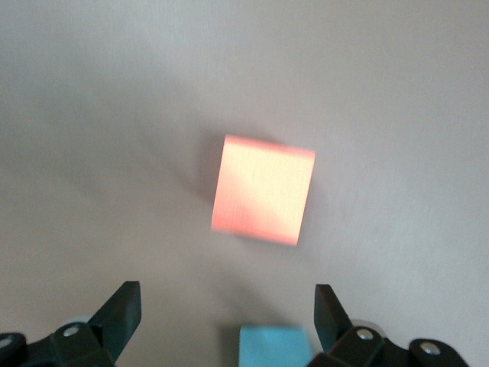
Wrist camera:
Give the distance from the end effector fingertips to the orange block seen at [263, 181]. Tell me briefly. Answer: Looks like 7 centimeters.
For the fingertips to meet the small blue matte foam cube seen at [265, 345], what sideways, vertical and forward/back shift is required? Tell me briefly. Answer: I'd say 3 centimeters to the right, 8 centimeters down and 8 centimeters forward.
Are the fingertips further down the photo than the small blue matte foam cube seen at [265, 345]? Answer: No.
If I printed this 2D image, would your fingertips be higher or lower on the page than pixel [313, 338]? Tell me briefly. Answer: In the 2D image, the fingertips appear higher than pixel [313, 338].
